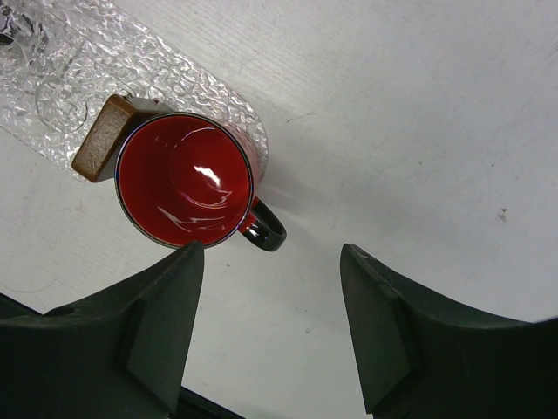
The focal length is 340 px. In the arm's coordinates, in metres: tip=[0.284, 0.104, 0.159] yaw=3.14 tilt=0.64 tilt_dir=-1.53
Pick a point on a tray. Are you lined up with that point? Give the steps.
Tray: pixel (52, 70)
Spot straight below the gripper: (279, 189)
Gap right in the image ~ -0.190 m
Gap up in the image ~ 0.100 m
Image right, in the arm's axes = (cos(yaw), sin(yaw)) = (cos(3.14), sin(3.14)) = (-1.000, 0.002)
Image up, in the arm's axes = (-sin(yaw), cos(yaw)) = (-0.002, -1.000)
Move = gap right * image right + gap up * image up = -0.190 * (-1.000, 0.002) + 0.100 * (-0.002, -1.000) = (0.190, -0.100) m
Goal = tip + move = (0.284, 0.104) + (0.190, -0.100) = (0.474, 0.004) m
Distance to move = sqrt(0.190**2 + (-0.100)**2) = 0.215 m
Lined up (within 0.02 m)? 0.215 >= 0.02, so no
